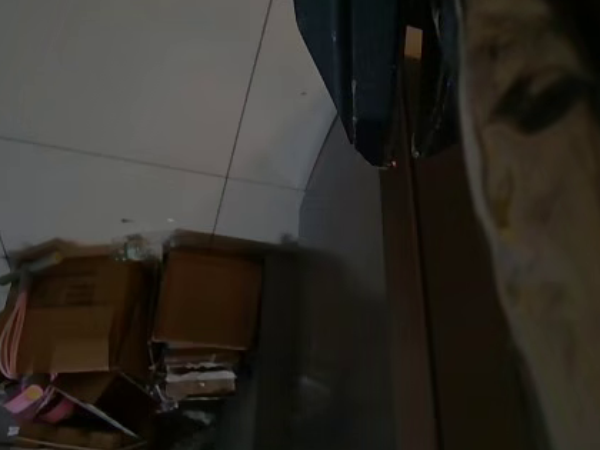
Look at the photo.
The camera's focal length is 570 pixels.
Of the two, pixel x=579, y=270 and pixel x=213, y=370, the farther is pixel x=213, y=370.
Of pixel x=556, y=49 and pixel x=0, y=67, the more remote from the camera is pixel x=0, y=67.
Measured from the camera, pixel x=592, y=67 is 49 mm away.
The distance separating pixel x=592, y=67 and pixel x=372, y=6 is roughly 28 mm.
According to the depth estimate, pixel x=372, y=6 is 68 mm from the camera.
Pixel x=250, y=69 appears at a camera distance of 994 mm.
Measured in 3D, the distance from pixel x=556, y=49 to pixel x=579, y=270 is 21 mm.
